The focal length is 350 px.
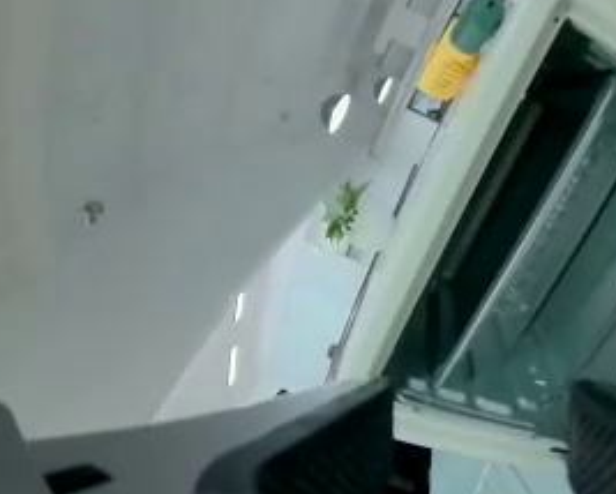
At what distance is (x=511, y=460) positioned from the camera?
10.54 inches

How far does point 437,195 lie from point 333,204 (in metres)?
0.247

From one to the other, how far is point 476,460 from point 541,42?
628mm

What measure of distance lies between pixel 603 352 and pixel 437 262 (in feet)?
0.822

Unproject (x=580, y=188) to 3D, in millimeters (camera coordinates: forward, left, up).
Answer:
(359, -350, 76)

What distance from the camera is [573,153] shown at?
0.186 metres

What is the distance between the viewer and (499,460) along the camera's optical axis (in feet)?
0.885

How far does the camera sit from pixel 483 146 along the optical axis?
0.575 feet

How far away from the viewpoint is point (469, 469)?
0.522 m

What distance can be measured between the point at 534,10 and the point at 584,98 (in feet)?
0.337

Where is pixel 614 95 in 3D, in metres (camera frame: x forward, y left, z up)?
(0.159, -0.199, 0.106)

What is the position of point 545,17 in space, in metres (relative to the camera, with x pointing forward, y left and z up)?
(0.134, -0.116, 0.128)

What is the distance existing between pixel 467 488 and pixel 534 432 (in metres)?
0.332

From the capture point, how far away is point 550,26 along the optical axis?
137 mm

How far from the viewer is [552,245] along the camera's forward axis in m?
0.403

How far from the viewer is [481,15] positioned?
20.7cm

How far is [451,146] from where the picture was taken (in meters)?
0.185
